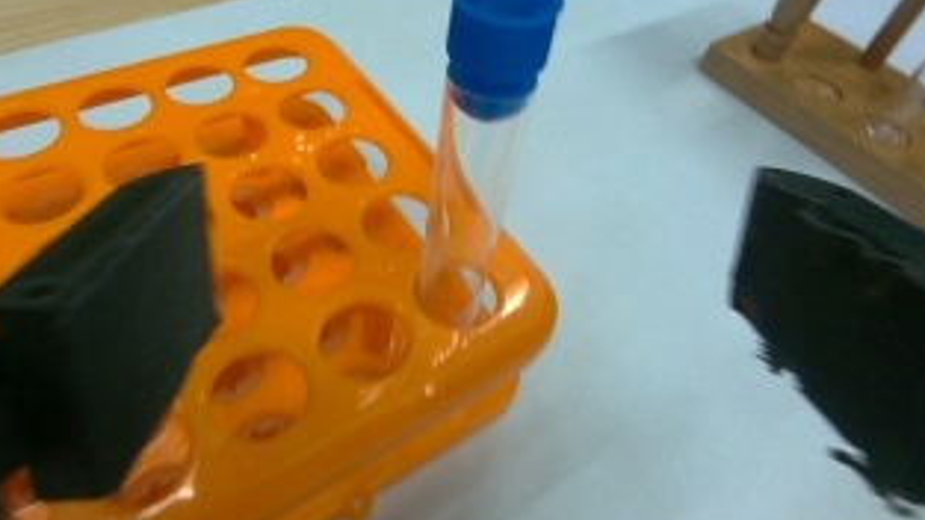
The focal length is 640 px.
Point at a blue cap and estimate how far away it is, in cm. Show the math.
Position in the image: (500, 39)
Edges: (451, 28), (550, 40)
Span in the image = √((550 - 451)² + (40 - 28)²) = 100 px
Physical span ≈ 1.4 cm
Depth = focal length × physical span / span in the image = 640 × 1.4 / 100 = 9.0 cm
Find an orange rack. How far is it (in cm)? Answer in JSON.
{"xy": [276, 190], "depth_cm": 15.4}
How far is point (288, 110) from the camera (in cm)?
17.6
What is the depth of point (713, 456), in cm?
16.8
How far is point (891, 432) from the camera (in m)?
0.07
